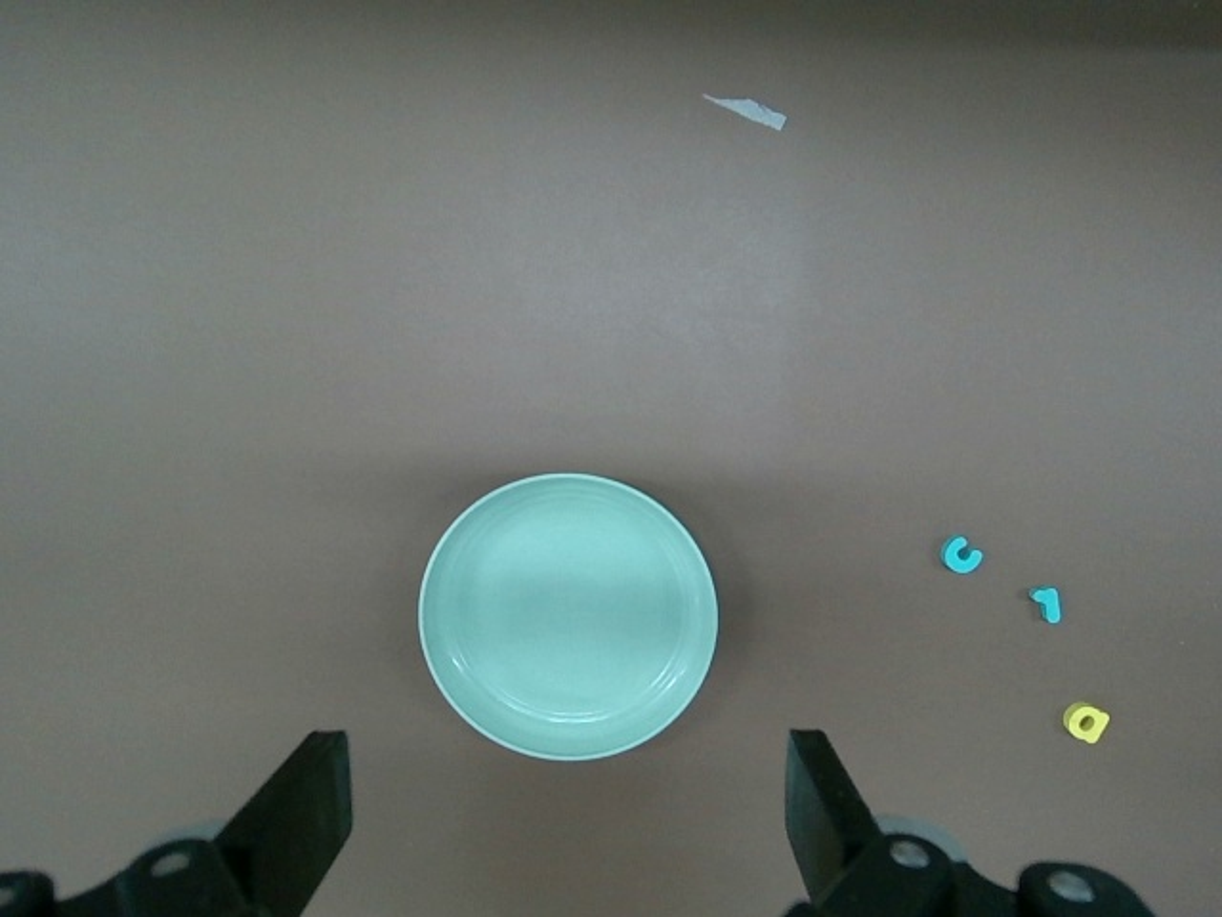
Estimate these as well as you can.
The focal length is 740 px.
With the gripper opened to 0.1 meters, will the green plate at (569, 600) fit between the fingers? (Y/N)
N
